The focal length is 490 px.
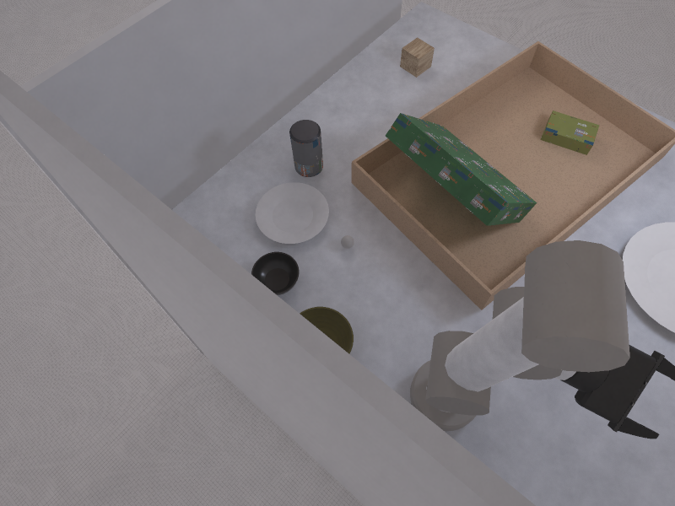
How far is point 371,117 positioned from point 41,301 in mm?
1544

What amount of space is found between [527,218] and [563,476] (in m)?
0.505

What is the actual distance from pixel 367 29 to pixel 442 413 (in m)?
1.100

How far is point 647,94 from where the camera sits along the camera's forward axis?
7.907 feet

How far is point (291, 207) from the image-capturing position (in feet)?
3.538

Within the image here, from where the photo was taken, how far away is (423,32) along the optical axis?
1358mm

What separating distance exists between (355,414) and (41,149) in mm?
541

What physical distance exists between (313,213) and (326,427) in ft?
1.644

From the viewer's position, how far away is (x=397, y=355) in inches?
36.09

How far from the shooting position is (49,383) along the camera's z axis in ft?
5.841

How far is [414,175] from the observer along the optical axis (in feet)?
3.658

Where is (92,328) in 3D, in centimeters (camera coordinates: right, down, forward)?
(-94.0, 28.9, 188.0)

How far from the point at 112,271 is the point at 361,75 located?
1.328 m

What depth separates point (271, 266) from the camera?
100.5 cm

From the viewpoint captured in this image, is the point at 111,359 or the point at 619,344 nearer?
the point at 619,344

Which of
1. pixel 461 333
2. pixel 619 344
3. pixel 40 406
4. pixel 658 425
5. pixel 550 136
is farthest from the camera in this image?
pixel 40 406

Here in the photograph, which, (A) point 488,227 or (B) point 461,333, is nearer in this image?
(B) point 461,333

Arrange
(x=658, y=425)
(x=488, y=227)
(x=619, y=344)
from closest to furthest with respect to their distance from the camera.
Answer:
(x=619, y=344) < (x=658, y=425) < (x=488, y=227)

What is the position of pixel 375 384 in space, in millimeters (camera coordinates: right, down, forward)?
(30, 101, 377)

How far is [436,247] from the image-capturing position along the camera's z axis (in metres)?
0.958

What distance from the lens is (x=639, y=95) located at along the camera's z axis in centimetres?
240.9

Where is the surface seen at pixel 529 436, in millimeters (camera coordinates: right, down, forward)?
(330, 315, 843)
